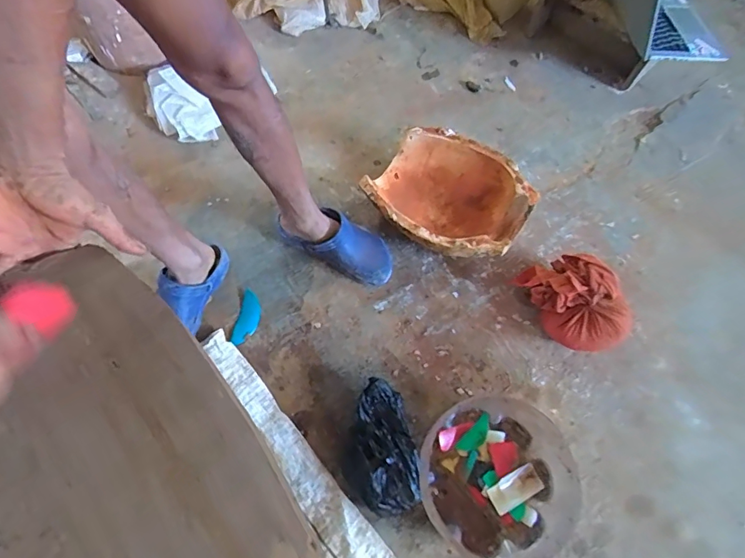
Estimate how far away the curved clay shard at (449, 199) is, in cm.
102.7
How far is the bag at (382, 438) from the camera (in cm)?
80.1
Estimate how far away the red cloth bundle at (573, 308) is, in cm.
91.1
